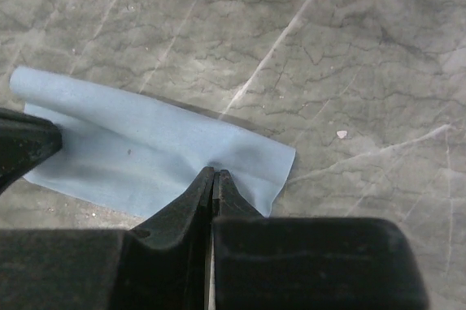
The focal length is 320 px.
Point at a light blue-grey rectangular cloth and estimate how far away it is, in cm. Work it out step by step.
Location: (136, 148)
Opposite edges: (123, 211), (158, 100)
Size in the image = sqrt((158 - 123)**2 + (211 - 100)**2) = 116 px
Real size ~ 5.9 cm
Depth = focal length * real size / size in the image = 320 * 5.9 / 116 = 16.3 cm
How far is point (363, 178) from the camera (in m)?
0.15
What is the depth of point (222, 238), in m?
0.04
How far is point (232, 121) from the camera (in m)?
0.15
